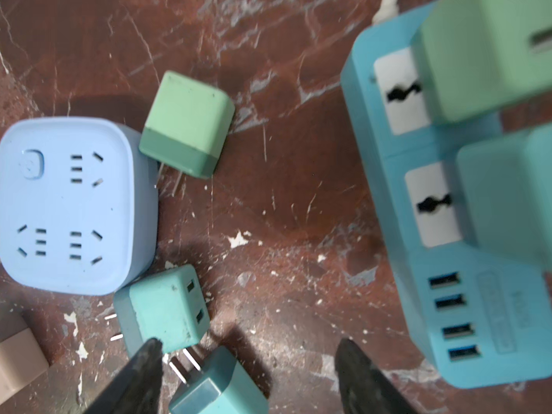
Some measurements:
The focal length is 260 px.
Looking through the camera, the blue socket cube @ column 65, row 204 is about 6 inches away.
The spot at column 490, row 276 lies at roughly 5 inches from the camera.
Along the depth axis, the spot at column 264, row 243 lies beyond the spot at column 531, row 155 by 3 inches.
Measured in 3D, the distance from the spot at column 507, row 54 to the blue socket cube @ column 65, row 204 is 8 inches.
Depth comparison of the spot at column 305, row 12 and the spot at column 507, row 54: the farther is the spot at column 305, row 12.
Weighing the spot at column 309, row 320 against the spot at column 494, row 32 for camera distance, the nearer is the spot at column 494, row 32.
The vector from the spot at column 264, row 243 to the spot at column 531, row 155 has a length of 5 inches.
